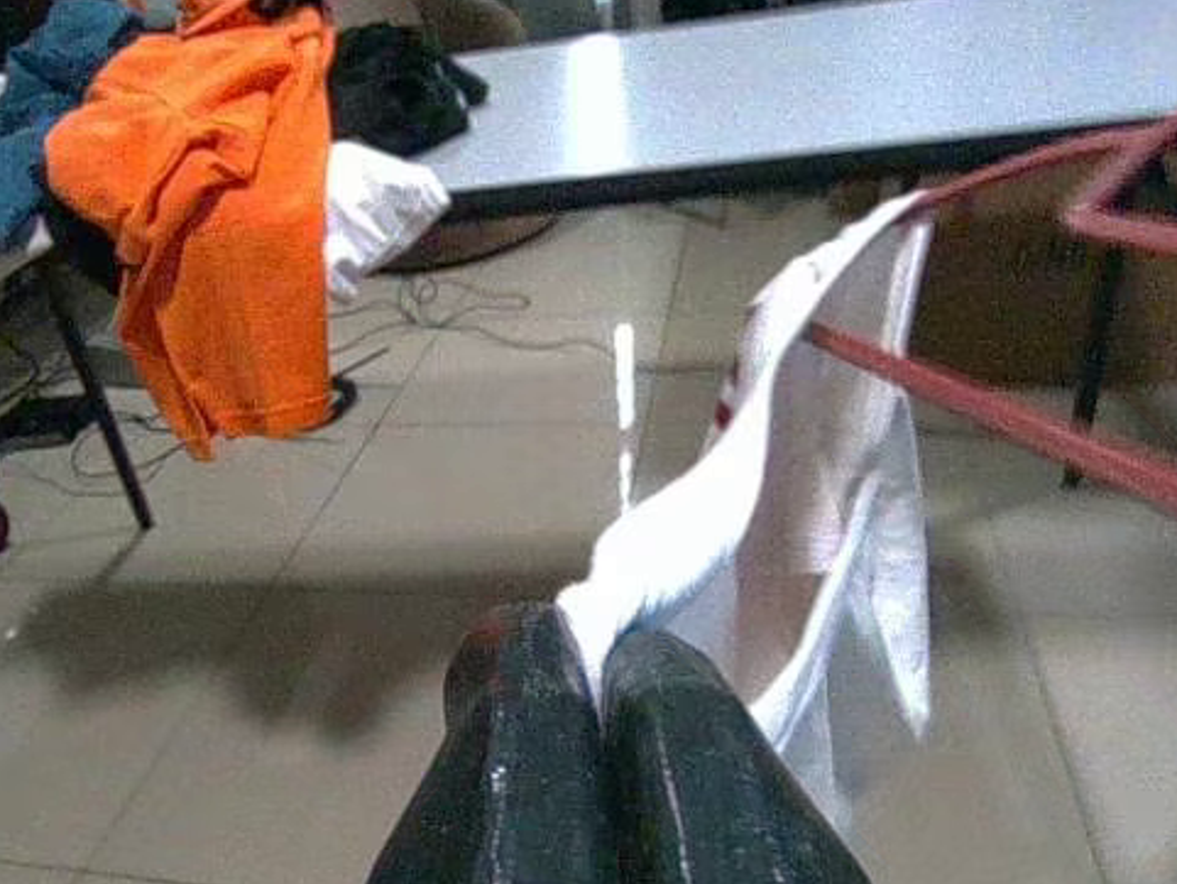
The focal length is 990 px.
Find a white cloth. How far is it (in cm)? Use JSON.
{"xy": [382, 199], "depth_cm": 76.7}
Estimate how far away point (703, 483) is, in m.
0.120
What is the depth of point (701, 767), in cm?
6.8
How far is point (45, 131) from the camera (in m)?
0.842
